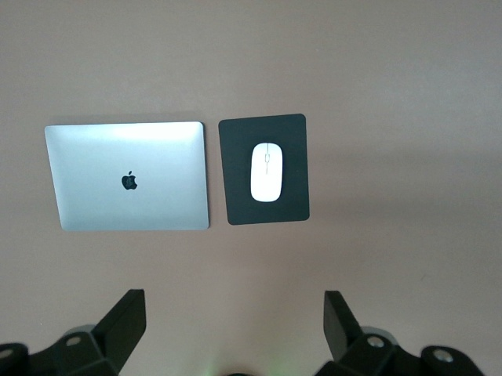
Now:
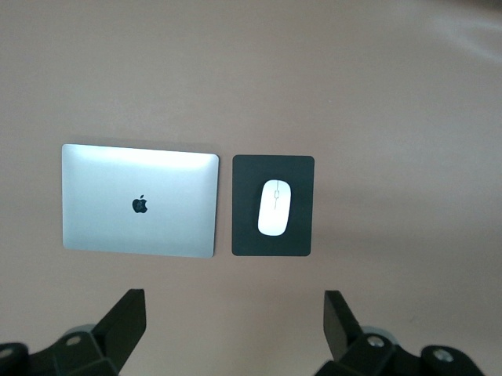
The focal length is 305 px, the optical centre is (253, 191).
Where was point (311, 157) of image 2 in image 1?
[302, 115]
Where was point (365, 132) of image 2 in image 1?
[359, 81]
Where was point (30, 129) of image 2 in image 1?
[11, 114]
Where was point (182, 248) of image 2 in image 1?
[177, 222]
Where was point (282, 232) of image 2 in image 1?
[277, 197]
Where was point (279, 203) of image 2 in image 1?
[271, 167]
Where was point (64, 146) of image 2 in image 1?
[47, 128]
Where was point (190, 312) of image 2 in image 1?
[194, 284]
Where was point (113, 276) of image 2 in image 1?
[114, 254]
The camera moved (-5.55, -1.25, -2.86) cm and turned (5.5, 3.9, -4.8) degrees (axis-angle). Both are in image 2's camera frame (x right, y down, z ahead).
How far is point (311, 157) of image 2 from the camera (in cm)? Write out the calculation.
Same point in image 1: (302, 115)
Lens distortion: small
Corrected for the turn = (302, 115) rotated by (-5.5, -3.9, 4.8) degrees = (285, 149)
Parallax in x = 285 - 311 = -26 px
Pixels from centre = 285 - 253 = 32 px
Depth = (focal length * move right - pixels from centre * move ahead) / parallax = (305 * (-5.55) - 32 * (-2.86)) / (-26) = (-1692.75 - (-91.52)) / (-26) = -1601.23 / (-26) = 61.6 cm
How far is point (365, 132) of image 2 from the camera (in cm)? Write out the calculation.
Same point in image 1: (359, 81)
Lens distortion: small
Corrected for the turn = (359, 81) rotated by (-5.5, -3.9, 4.8) degrees = (341, 123)
Parallax in x = 341 - 365 = -24 px
Pixels from centre = 341 - 253 = 88 px
Depth = (focal length * move right - pixels from centre * move ahead) / parallax = (305 * (-5.55) - 88 * (-2.86)) / (-24) = (-1692.75 - (-251.68)) / (-24) = -1441.07 / (-24) = 60.0 cm
